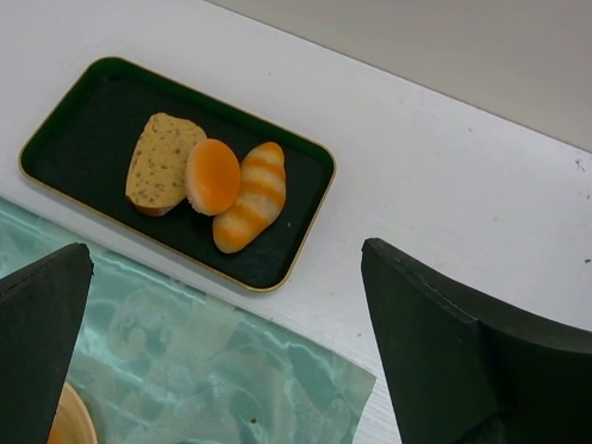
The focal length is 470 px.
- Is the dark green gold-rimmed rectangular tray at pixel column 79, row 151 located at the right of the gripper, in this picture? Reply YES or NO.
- NO
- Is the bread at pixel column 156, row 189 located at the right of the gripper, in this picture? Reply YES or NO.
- NO
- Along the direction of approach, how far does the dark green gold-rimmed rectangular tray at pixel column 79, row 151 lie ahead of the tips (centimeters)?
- Roughly 29.1 centimeters
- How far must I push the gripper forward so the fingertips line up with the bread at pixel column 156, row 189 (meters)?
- Roughly 0.231 meters
